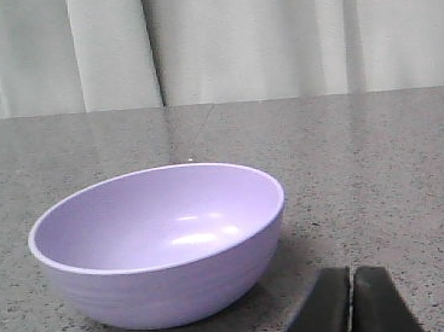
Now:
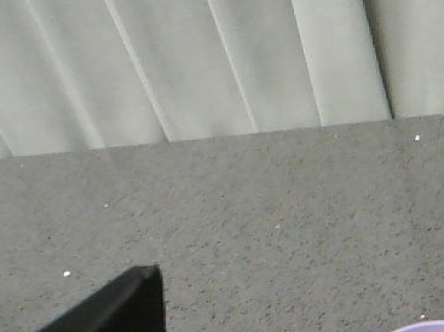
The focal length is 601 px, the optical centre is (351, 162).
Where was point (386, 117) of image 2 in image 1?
[157, 105]
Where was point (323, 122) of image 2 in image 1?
[89, 109]
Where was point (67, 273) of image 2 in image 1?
out of view
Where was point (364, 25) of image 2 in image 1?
[137, 5]
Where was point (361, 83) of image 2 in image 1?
[131, 67]
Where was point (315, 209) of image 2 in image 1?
[65, 160]
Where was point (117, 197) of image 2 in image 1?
out of view
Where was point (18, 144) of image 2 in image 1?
out of view
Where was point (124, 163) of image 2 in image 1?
out of view
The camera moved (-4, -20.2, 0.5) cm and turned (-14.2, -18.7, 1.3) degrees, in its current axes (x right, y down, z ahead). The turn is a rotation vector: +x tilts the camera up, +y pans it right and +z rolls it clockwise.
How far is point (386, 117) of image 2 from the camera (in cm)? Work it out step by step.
Same point in image 1: (157, 105)
Lens distortion: small
Without the rotation = (157, 105) rotated by (14.2, 18.7, -1.3) degrees = (353, -44)
Parallax in y = -44 - 117 = -161 px
Pixels from centre = -44 - 162 = -206 px
Depth = (focal length × move down - pixels from centre × move ahead) / parallax = (601 × (-20.2) - (-206) × 0.5) / (-161) = (-12140.2 - (-103)) / (-161) = -12037.2 / (-161) = 74.8 cm
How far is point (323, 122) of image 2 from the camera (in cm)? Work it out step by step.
Same point in image 1: (89, 109)
Lens distortion: small
Without the rotation = (89, 109) rotated by (14.2, 18.7, -1.3) degrees = (291, -34)
Parallax in y = -34 - 122 = -156 px
Pixels from centre = -34 - 162 = -196 px
Depth = (focal length × move down - pixels from centre × move ahead) / parallax = (601 × (-20.2) - (-196) × 0.5) / (-156) = (-12140.2 - (-98)) / (-156) = -12042.2 / (-156) = 77.2 cm
